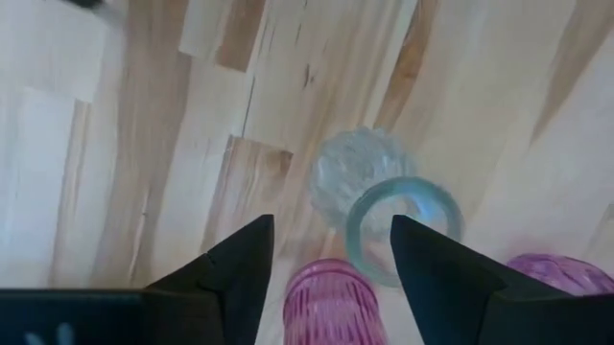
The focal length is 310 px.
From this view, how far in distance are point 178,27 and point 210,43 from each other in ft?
0.068

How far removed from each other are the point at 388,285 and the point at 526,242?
104 mm

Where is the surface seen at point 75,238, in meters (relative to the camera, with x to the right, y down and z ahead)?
(-0.162, 0.044, 0.214)

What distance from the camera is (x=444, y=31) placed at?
7.51 inches

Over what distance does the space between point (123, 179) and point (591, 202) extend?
324 millimetres

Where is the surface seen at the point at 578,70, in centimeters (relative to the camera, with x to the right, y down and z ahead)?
(17.4, -6.8, 19.8)

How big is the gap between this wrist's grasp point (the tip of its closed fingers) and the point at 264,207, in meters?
0.111

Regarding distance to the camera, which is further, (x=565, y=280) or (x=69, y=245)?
(x=69, y=245)

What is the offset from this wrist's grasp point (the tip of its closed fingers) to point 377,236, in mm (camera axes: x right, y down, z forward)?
(38, 24, 108)

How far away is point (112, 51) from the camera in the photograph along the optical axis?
188mm

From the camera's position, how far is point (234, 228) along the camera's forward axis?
215mm

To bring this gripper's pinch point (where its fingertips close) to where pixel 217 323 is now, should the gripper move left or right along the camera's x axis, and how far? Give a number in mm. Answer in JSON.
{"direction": "left", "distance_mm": 26}

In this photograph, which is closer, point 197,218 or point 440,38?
point 440,38

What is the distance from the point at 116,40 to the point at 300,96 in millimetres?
117

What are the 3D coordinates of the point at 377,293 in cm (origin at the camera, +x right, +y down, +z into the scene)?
(5.1, 8.7, 22.9)

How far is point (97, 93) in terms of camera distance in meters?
0.193

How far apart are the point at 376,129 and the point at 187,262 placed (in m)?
0.160

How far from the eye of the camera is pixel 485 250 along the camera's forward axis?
22.3 cm

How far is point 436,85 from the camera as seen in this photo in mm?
198

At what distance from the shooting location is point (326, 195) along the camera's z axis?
0.211 m

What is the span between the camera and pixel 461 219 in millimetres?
218

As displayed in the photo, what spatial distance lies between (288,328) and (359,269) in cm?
6.5

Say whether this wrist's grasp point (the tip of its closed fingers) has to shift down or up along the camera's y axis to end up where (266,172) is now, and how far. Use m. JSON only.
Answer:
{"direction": "up", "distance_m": 0.021}

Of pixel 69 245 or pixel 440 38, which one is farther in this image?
pixel 69 245

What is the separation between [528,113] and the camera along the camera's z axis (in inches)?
7.98
